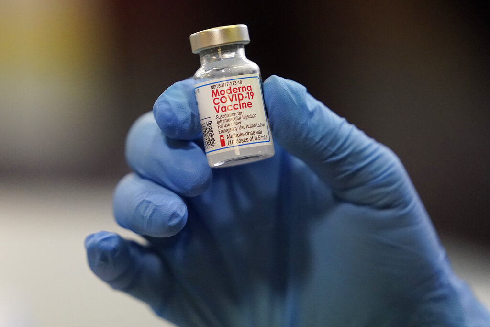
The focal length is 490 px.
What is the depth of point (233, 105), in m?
0.166
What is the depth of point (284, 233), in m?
0.227
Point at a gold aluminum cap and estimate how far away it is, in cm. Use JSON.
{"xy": [219, 37], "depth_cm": 17.1}
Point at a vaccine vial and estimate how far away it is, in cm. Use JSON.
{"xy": [229, 98], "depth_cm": 16.6}
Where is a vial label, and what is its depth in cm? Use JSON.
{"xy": [232, 113], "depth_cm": 16.6}
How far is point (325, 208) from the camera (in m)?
0.219
